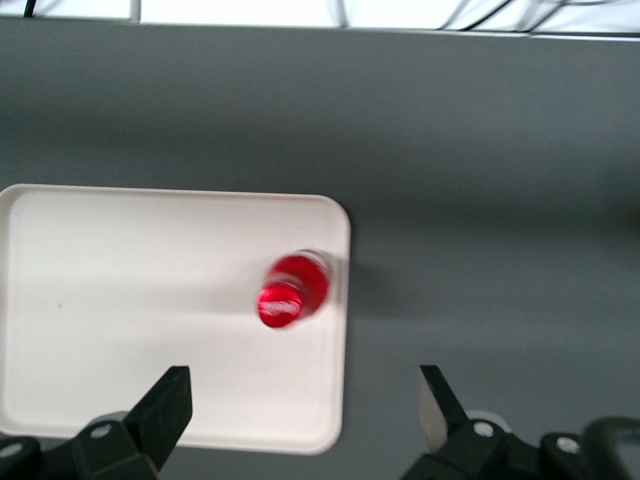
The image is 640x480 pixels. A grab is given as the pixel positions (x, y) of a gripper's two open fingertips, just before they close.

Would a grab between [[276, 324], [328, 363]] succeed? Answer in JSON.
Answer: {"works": false, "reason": "finger_hits_object"}

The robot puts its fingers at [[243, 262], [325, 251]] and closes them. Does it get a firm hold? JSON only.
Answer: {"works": false, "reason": "slips"}

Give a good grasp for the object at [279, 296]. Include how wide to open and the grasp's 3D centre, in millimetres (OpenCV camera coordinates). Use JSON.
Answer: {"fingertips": [[287, 349], [296, 247]], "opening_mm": 68, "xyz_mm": [-22, 39, 255]}

